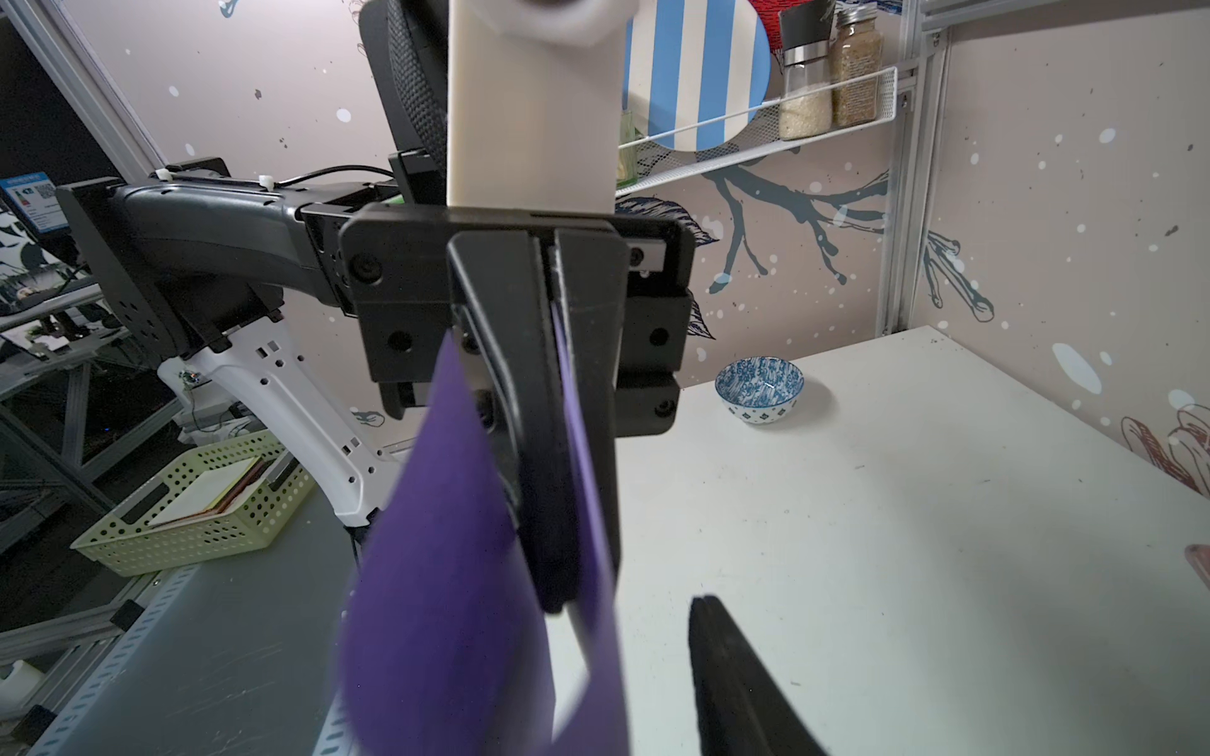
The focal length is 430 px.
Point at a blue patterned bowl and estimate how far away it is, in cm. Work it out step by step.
Position in the image: (758, 384)
Edges: (716, 390), (801, 390)
Apparent size = 801 - 716 = 85 px
Physical size ≈ 11.6 cm
Depth = focal length × physical size / apparent size = 430 × 11.6 / 85 = 58.7 cm
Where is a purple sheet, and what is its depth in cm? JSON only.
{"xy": [447, 686], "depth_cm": 4.9}
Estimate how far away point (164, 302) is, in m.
0.307
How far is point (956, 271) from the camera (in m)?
0.636
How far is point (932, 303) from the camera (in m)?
0.692
